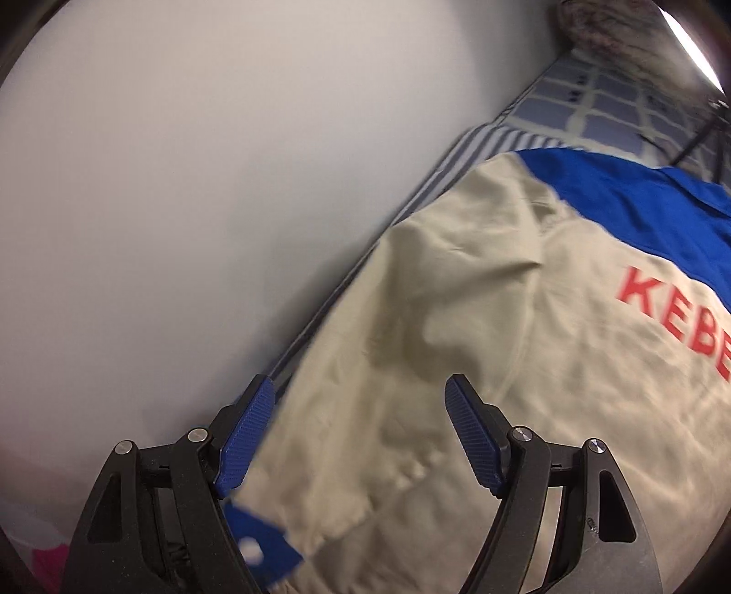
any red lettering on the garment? yes, there is
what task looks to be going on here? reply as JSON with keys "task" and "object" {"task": "handling or folding clothing on a bed", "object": "cream and blue garment"}
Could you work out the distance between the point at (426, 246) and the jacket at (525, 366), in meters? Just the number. 0.134
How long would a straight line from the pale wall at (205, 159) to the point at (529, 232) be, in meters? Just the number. 0.306
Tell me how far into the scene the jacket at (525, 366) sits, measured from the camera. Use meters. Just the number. 0.194
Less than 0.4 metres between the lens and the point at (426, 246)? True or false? true
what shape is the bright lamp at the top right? It's a thin, elongated curved strip.
